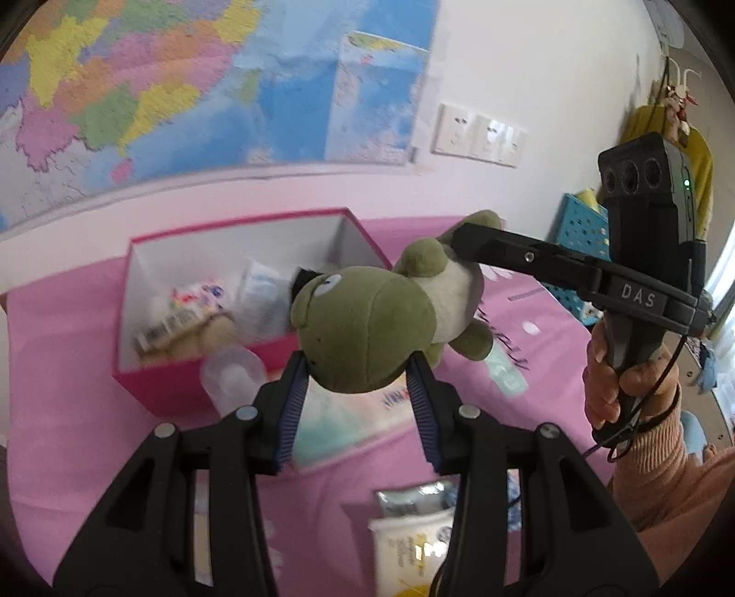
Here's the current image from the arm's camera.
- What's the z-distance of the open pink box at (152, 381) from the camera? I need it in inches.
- Looking through the camera, the open pink box at (152, 381) is about 6.8 in away.
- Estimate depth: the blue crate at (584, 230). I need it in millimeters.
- From the lens, the blue crate at (584, 230) is about 638 mm away.
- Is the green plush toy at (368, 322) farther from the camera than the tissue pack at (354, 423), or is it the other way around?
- Between the green plush toy at (368, 322) and the tissue pack at (354, 423), the one lying at greater depth is the tissue pack.
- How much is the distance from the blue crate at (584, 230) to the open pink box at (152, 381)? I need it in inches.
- The distance separating the blue crate at (584, 230) and the open pink box at (152, 381) is roughly 39.4 in.
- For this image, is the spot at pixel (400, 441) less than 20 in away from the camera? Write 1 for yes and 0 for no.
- 1
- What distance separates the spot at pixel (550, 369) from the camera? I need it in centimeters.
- Measured from the camera, the spot at pixel (550, 369) is 33.6 cm away.
